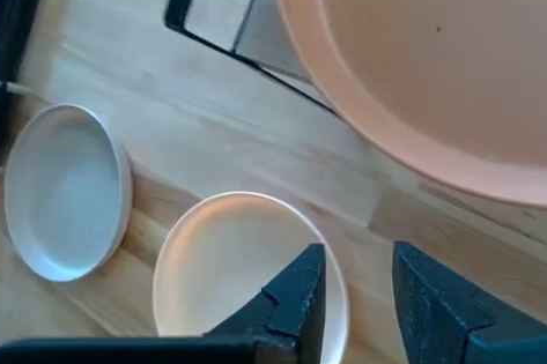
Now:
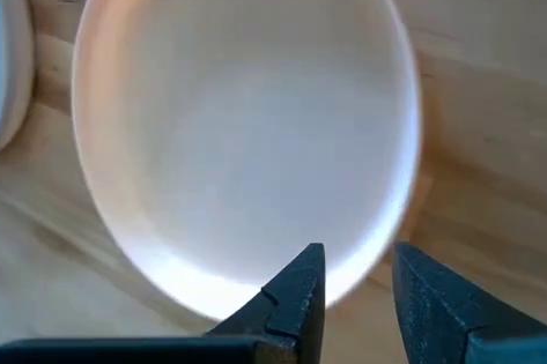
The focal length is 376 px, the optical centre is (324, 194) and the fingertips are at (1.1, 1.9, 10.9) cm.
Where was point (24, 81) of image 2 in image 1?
[122, 233]
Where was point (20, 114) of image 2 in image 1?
[111, 254]
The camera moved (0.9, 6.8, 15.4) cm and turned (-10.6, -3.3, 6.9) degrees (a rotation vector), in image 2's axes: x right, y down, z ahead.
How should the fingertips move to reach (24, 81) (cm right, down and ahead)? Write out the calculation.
Same point in image 1: (122, 233)
Lens distortion: small
Without the rotation = (122, 233) rotated by (10.6, 3.3, -6.9) degrees = (152, 185)
Disparity in x = 152 - 24 = 128 px
Pixels from centre = 152 - 324 = -172 px
Depth = (focal length * move right - pixels from centre * move ahead) / disparity = (376 * 0.9 - (-172) * 15.4) / 128 = (338.4 - (-2648.8)) / 128 = 2987.2 / 128 = 23.3 cm
Right of the camera ~ -18.8 cm
Down from the camera ~ -7.1 cm
Offset = (right, down, depth) - fingertips = (-18.8, -7.1, 23.3) - (1.1, 1.9, 10.9) = (-19.9, -9.0, 12.4) cm
Would closing now pinch that exact spot? no
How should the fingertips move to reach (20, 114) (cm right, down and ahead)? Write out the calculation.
Same point in image 1: (111, 254)
Lens distortion: small
Without the rotation = (111, 254) rotated by (10.6, 3.3, -6.9) degrees = (146, 206)
Disparity in x = 146 - 20 = 126 px
Pixels from centre = 146 - 324 = -178 px
Depth = (focal length * move right - pixels from centre * move ahead) / disparity = (376 * 0.9 - (-178) * 15.4) / 126 = (338.4 - (-2741.2)) / 126 = 3079.6 / 126 = 24.4 cm
Right of the camera ~ -20.1 cm
Down from the camera ~ -5.2 cm
Offset = (right, down, depth) - fingertips = (-20.1, -5.2, 24.4) - (1.1, 1.9, 10.9) = (-21.2, -7.1, 13.5) cm
Would closing now pinch that exact spot? no
